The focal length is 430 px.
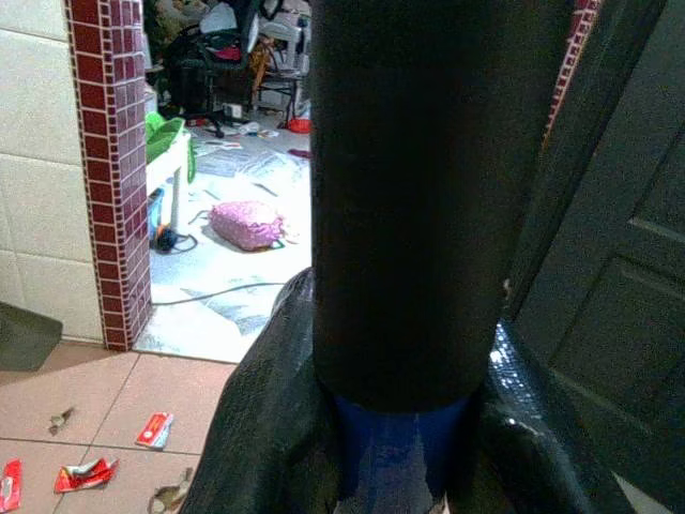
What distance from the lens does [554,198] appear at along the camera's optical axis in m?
0.99

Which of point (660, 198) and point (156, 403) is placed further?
point (156, 403)

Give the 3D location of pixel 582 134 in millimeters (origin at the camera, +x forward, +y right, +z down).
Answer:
(922, 508, -248)

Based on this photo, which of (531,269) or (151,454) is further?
(531,269)

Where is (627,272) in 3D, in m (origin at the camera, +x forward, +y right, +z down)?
(0.930, 0.609, 0.045)

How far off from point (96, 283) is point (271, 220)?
0.74m

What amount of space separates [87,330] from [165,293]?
27.7 cm

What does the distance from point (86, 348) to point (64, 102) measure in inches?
24.10

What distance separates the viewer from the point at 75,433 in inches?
36.18

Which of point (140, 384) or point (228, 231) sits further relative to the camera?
point (228, 231)

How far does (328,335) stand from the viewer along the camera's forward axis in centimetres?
5.9

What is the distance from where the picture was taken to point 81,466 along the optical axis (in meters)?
0.86

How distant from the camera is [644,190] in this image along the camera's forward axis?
0.88 m

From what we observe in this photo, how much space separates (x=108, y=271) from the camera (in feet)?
3.34

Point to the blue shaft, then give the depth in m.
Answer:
(397, 455), 0.062 m

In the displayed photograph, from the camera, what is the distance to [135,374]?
1.07m

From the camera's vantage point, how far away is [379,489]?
0.07 metres

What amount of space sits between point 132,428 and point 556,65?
3.591 ft
